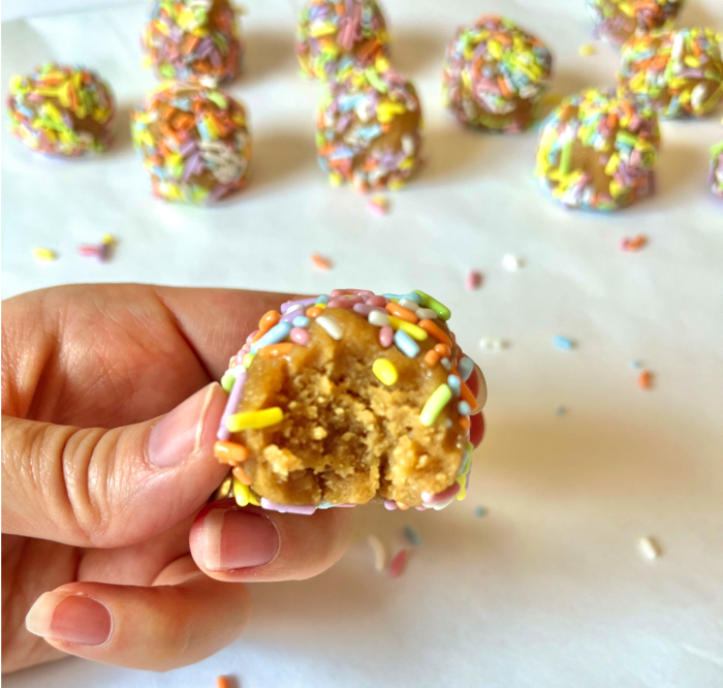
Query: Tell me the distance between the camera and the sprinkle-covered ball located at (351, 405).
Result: Estimated at 14.8 centimeters.
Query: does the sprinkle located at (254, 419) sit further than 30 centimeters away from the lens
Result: No
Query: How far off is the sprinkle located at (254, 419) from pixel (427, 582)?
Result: I'd say 8.2 centimeters.
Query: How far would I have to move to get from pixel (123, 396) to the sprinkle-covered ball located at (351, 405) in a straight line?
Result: Best guess: 6.3 centimeters.
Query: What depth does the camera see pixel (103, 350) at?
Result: Roughly 19.1 centimeters.
